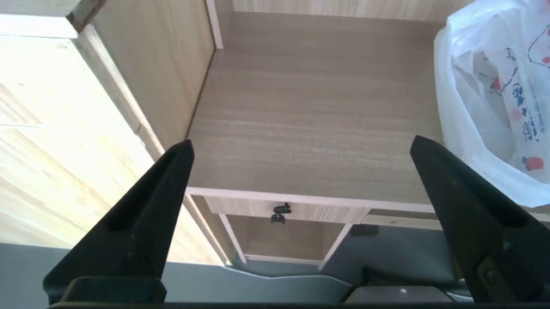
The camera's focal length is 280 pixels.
| far object pixel column 45, row 159 vs pixel column 202, row 81 | pixel column 202, row 81 |
| range pixel column 21, row 28 to pixel column 45, row 159 | 24.1 centimetres |
| pixel column 218, row 287 range from camera | 100.4 centimetres |
| depth at pixel column 21, row 28 | 22.6 centimetres |
| nearer of pixel column 334, row 233 and pixel column 229, row 177 | pixel column 229, row 177 |
| pixel column 536, row 162 depth from viewpoint | 41.5 centimetres |
| est. distance pixel column 202, row 81 to pixel column 536, row 162 | 54.9 centimetres |
